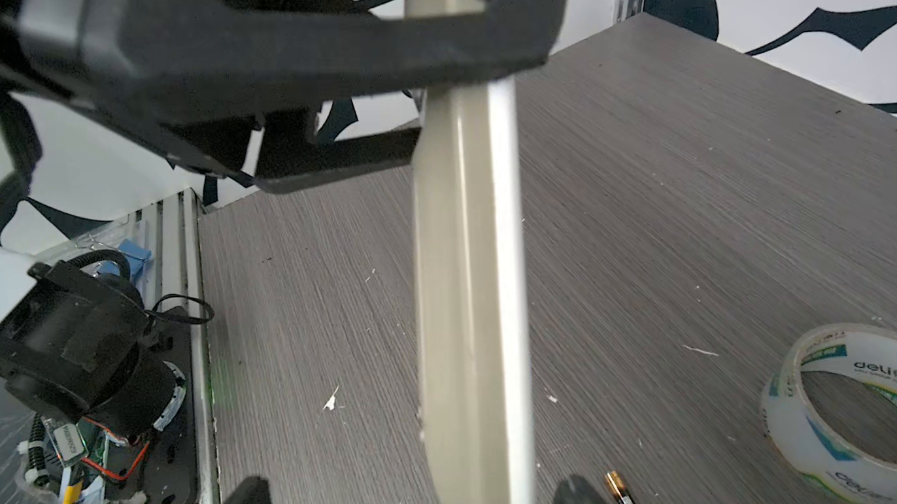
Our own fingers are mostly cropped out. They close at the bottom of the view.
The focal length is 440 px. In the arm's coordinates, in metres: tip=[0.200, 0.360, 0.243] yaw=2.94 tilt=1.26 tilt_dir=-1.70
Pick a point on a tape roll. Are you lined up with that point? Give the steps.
Tape roll: pixel (894, 365)
Spot straight below the gripper: below the image
Offset right in the image: about 0.263 m
Offset up in the image: about 0.112 m
Image right, in the arm's axes = (cos(yaw), sin(yaw)) = (cos(2.94), sin(2.94)) = (-0.980, 0.200)
Image up, in the arm's axes = (-sin(yaw), cos(yaw)) = (-0.200, -0.980)
Move = offset right * image right + offset up * image up = 0.263 * (-0.980, 0.200) + 0.112 * (-0.200, -0.980) = (-0.280, -0.057) m
Target = tip + move = (0.200, 0.360) + (-0.280, -0.057) = (-0.080, 0.303) m
Length of the move = sqrt((-0.280)^2 + (-0.057)^2) = 0.286 m
Lined up (within 0.02 m)? 0.286 >= 0.02, so no
